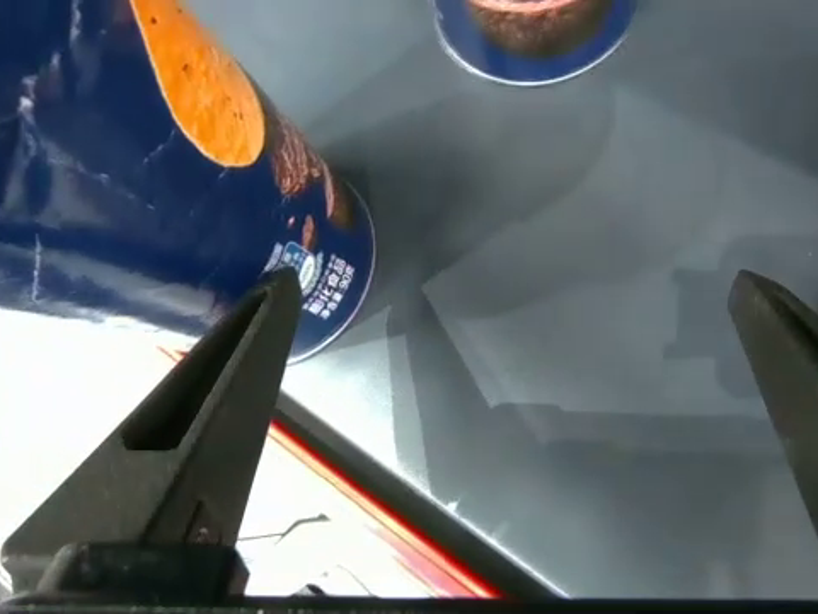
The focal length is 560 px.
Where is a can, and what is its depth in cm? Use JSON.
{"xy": [518, 41], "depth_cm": 16.0}
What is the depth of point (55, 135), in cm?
7.6
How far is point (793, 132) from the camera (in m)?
0.161
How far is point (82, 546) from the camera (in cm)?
6.3
